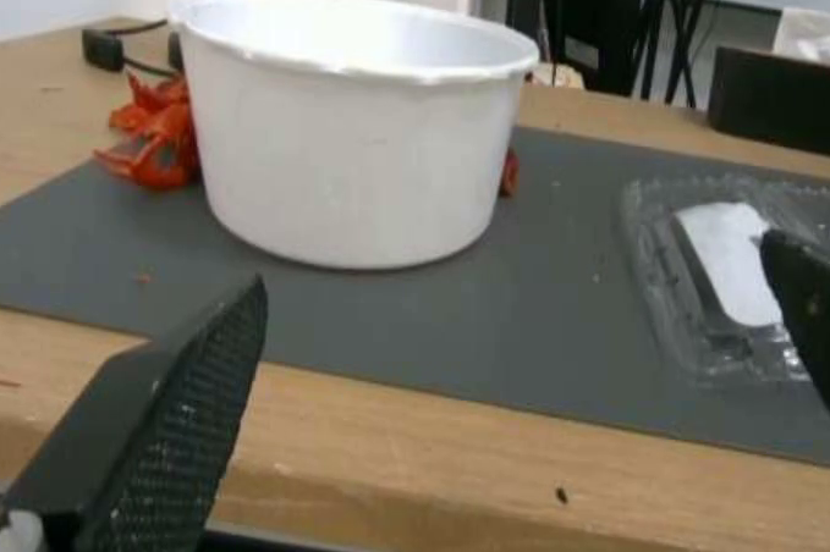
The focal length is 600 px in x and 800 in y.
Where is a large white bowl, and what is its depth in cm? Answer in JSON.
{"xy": [357, 115], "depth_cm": 28.8}
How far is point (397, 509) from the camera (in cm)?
21.0
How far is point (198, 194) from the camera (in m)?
0.388
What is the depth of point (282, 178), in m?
0.306
